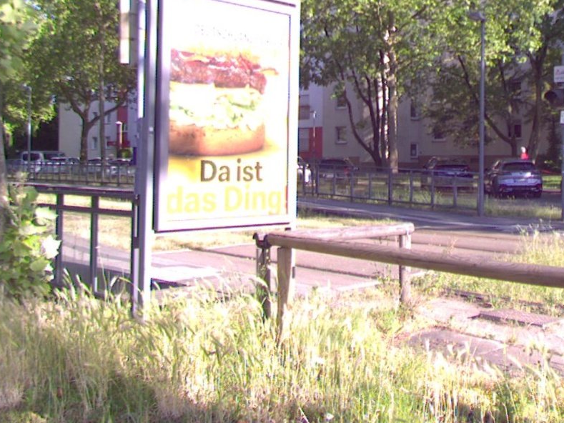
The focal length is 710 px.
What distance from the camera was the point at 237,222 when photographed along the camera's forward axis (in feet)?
19.5

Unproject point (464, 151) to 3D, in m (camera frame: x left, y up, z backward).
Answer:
(-13.09, 4.15, -49.79)

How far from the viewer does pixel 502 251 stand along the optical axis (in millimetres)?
10540

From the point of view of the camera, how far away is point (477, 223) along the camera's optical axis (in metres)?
14.9

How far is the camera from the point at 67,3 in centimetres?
2974

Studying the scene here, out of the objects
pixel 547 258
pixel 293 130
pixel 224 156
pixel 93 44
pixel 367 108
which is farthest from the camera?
pixel 367 108

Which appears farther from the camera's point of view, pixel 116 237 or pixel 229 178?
pixel 116 237

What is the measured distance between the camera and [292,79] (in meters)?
6.20

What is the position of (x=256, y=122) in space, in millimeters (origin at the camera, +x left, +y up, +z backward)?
(206, 726, -6034)

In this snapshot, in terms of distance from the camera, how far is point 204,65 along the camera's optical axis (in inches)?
223

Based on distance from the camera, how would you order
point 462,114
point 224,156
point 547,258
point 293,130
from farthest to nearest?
point 462,114, point 547,258, point 293,130, point 224,156

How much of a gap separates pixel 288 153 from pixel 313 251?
188 inches

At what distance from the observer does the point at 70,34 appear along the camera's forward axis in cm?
4022

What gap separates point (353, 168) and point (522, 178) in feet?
28.7

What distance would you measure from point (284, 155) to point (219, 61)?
3.18ft

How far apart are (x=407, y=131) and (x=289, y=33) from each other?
46.7 m

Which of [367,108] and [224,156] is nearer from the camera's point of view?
[224,156]

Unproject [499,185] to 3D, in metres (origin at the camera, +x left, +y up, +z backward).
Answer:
(-7.84, 0.88, -25.00)

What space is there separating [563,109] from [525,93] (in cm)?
299

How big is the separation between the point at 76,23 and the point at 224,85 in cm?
3104

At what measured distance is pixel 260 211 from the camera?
20.1ft

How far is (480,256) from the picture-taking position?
31.8 ft

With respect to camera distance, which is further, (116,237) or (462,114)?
(462,114)
